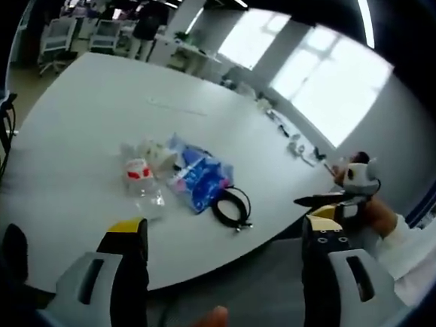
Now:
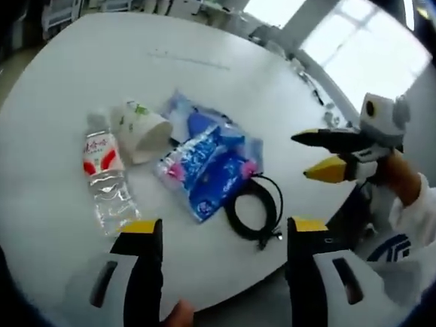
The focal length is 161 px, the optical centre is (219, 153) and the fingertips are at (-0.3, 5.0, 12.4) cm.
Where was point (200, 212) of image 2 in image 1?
[198, 207]
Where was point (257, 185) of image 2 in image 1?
[230, 194]
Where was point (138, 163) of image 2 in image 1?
[158, 178]
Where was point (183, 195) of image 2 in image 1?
[185, 198]
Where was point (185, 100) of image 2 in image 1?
[180, 141]
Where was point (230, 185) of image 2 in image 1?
[213, 193]
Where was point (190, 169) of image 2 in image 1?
[190, 183]
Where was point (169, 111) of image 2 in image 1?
[170, 147]
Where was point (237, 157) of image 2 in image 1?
[216, 176]
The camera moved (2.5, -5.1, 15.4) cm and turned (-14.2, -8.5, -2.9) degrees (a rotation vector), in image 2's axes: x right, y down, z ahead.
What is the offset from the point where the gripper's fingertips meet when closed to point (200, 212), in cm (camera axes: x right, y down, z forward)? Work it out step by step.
Match in image 1: (198, 207)
Lens distortion: small
With the camera's turn undone = (198, 207) rotated by (14.2, 8.5, 2.9) degrees = (221, 164)
Parallax in y = 164 - 212 = -48 px
Pixels from centre = 164 - 153 = 11 px
Depth = (focal length · move down - pixels from centre · move ahead) / parallax = (161 · (-5.1) - 11 · 15.4) / (-48) = (-821.1 - 169.4) / (-48) = -990.5 / (-48) = 20.6 cm
Right of the camera ≈ -2.6 cm
Down from the camera ≈ 8.0 cm
From the fingertips = (right, down, depth) - fingertips = (-2.6, 8.0, 20.6) - (-0.3, 5.0, 12.4) = (-2.3, 3.0, 8.2) cm
Between the fingers? no
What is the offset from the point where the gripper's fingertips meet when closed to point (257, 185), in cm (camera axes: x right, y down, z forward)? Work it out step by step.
Match in image 1: (230, 194)
Lens distortion: small
With the camera's turn undone = (230, 194) rotated by (14.2, 8.5, 2.9) degrees = (253, 155)
Parallax in y = 155 - 185 = -30 px
Pixels from centre = 155 - 153 = 2 px
Depth = (focal length · move down - pixels from centre · move ahead) / parallax = (161 · (-5.1) - 2 · 15.4) / (-30) = (-821.1 - 30.8) / (-30) = -851.9 / (-30) = 28.4 cm
Right of the camera ≈ 7.0 cm
Down from the camera ≈ 6.0 cm
From the fingertips = (right, down, depth) - fingertips = (7.0, 6.0, 28.4) - (-0.3, 5.0, 12.4) = (7.3, 1.0, 16.0) cm
Between the fingers? no
